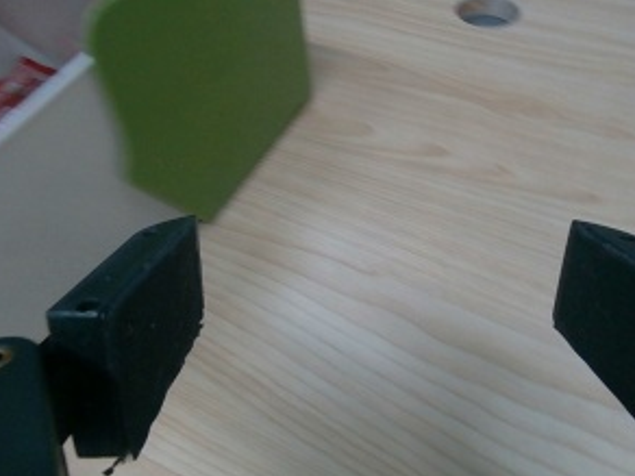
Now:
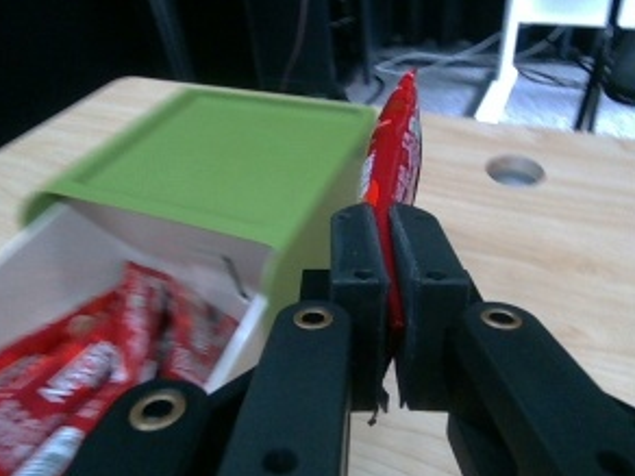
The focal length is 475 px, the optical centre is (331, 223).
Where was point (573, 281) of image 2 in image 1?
[514, 122]
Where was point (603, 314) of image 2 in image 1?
[536, 155]
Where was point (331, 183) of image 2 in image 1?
out of view
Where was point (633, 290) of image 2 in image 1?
[578, 134]
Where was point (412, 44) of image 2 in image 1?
out of view
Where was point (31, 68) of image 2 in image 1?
out of view
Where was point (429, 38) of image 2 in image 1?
out of view
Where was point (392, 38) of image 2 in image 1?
out of view
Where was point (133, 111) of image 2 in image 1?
out of view
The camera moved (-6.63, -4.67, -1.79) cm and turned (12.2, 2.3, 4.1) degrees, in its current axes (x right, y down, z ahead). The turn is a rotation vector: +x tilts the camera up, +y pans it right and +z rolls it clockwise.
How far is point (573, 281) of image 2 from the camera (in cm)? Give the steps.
In image 1: (514, 122)
Lens distortion: small
Without the rotation = (514, 122) rotated by (-12.2, -2.3, -4.1) degrees = (484, 214)
Shift in x = 484 − 573 = -89 px
Pixels from centre = 484 − 331 = 153 px
Depth = (focal length × move right − pixels from centre × move ahead) ÷ shift = (475 × (-6.63) − 153 × (-1.79)) ÷ (-89) = (-3149.25 − (-273.87)) ÷ (-89) = -2875.38 ÷ (-89) = 32.3 cm
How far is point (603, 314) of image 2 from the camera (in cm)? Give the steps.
In image 1: (536, 155)
Lens distortion: small
Without the rotation = (536, 155) rotated by (-12.2, -2.3, -4.1) degrees = (510, 243)
Shift in x = 510 − 603 = -93 px
Pixels from centre = 510 − 331 = 179 px
Depth = (focal length × move right − pixels from centre × move ahead) ÷ shift = (475 × (-6.63) − 179 × (-1.79)) ÷ (-93) = (-3149.25 − (-320.41)) ÷ (-93) = -2828.84 ÷ (-93) = 30.4 cm
